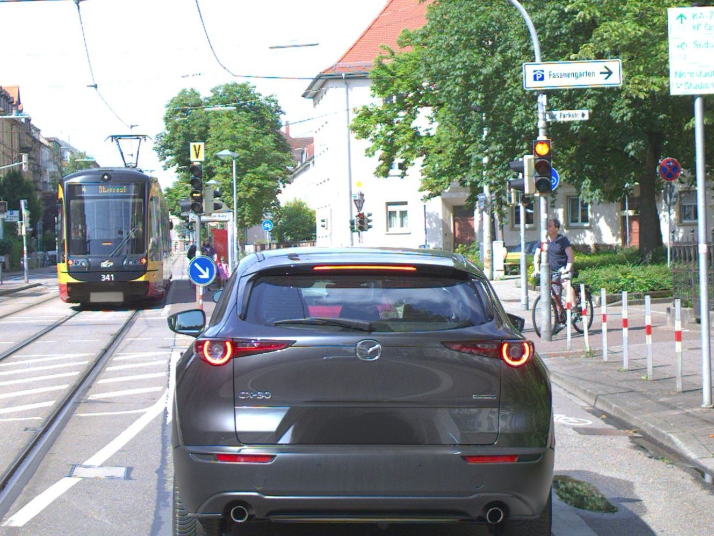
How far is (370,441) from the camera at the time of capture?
8.18 m

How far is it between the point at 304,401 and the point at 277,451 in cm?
25

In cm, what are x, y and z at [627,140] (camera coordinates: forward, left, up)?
(5194, -760, 356)

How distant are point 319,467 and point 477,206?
231 ft

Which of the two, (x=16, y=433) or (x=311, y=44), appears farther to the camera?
(x=311, y=44)

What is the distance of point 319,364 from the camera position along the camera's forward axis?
809 centimetres

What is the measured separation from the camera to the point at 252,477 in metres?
8.05

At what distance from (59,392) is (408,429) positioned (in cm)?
1152

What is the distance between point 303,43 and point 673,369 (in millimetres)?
42871

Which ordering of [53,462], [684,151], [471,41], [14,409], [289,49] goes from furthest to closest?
[289,49], [684,151], [471,41], [14,409], [53,462]

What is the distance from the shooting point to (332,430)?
8130 mm

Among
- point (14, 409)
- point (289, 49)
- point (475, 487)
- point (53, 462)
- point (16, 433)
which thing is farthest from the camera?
point (289, 49)

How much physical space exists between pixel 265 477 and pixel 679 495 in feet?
15.3

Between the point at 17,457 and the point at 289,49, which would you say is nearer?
the point at 17,457

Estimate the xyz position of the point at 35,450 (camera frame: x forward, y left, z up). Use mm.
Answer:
(13792, 2415, -1361)

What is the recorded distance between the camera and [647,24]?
34.7m

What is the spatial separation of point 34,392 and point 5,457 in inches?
233

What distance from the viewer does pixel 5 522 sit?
33.9 feet

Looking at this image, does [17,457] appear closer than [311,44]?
Yes

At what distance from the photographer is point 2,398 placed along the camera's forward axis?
18347 mm

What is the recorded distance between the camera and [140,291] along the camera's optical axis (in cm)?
4396

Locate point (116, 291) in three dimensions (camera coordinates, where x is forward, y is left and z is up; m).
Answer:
(43.72, 5.71, -0.56)

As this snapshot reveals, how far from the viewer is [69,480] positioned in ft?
39.4
